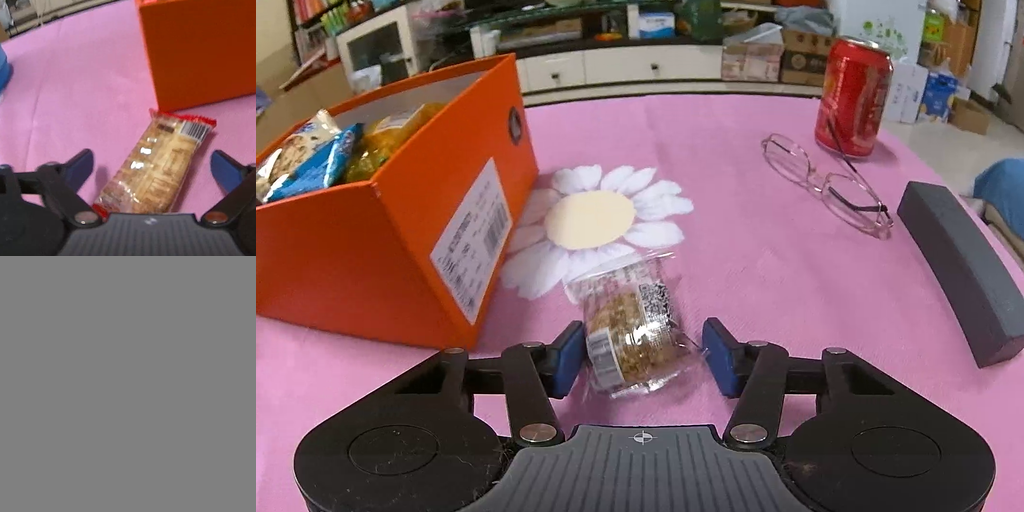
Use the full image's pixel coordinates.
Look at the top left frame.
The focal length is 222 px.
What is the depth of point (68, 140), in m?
0.20
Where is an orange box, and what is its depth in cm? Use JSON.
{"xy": [249, 44], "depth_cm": 15.6}
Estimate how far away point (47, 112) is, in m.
0.23
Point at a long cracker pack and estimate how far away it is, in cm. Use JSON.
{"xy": [160, 168], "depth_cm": 14.0}
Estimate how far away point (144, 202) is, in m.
0.12
